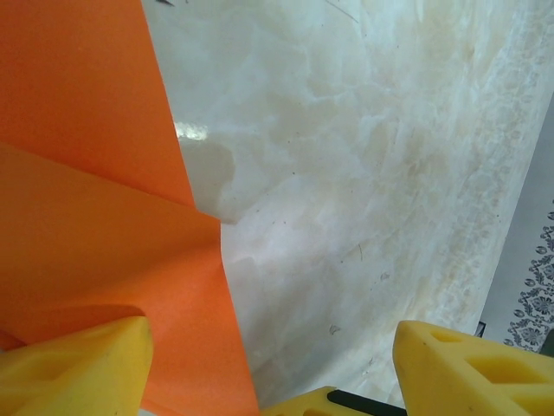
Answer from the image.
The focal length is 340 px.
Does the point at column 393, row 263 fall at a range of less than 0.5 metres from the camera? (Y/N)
Y
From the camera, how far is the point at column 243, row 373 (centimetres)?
around 12.7 centimetres
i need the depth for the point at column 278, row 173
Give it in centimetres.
around 11.9 centimetres
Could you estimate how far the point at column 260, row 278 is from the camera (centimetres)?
around 12.8 centimetres
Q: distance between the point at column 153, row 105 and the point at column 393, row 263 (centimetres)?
around 18.5 centimetres
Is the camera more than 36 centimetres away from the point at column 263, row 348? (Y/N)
N
